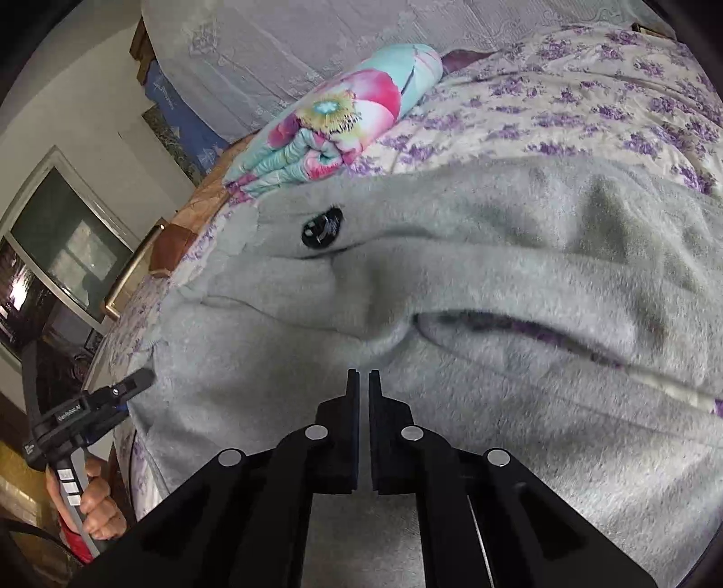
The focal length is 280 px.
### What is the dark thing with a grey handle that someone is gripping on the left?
A hand-held gripper device

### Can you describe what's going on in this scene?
A large piece of grey fabric, possibly a garment, is spread out on a bed, with a gripper's two dark jaws pointing toward it. Behind it lies a rolled-up bundle of colourful cloth. On the left, a hand holds another dark device near the edge of the fabric, and a window-like glass panel is visible beyond.

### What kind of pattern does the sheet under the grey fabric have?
Purple flowers on a pale background

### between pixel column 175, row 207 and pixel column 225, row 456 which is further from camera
Pixel column 175, row 207.

